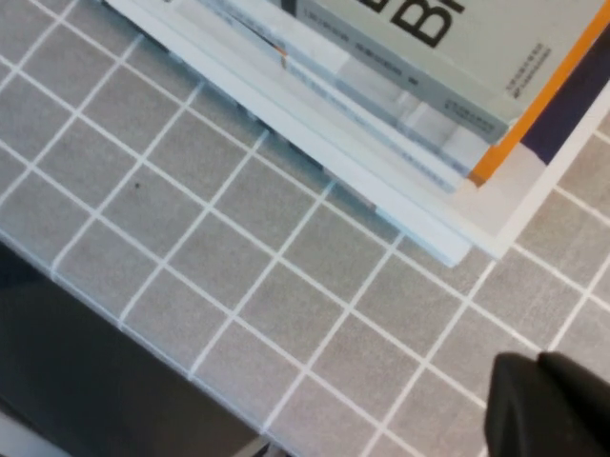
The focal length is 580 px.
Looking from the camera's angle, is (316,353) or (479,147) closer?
(479,147)

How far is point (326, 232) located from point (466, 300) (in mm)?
83

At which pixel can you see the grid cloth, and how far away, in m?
[238, 248], 0.318 m

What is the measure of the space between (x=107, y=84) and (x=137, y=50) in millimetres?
27

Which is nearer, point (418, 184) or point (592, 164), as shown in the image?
point (418, 184)

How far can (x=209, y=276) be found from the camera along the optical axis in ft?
1.034

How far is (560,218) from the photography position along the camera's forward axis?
1.032 feet

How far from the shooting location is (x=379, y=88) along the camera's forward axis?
256mm

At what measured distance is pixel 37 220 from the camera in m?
0.326

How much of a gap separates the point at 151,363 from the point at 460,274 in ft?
0.568

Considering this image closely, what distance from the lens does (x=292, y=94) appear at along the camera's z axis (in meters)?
0.284

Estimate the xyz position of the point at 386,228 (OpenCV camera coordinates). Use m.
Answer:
(0.046, -0.007, 0.317)

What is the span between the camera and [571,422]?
0.290 feet

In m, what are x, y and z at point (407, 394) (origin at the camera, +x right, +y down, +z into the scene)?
(0.054, 0.079, 0.300)

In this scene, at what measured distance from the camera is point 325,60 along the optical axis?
0.856ft

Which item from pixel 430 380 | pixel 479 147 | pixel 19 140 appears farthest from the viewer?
pixel 19 140

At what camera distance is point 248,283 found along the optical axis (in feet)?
1.030

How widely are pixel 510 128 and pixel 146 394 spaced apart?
8.80 inches
